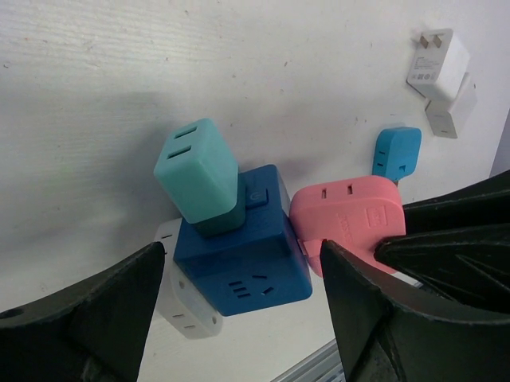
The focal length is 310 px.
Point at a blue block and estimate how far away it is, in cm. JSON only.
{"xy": [250, 268], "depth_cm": 15.6}
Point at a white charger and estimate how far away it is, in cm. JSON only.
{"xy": [441, 57], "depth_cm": 29.6}
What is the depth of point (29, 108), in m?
0.137
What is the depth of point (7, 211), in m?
0.143
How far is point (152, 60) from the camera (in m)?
0.163
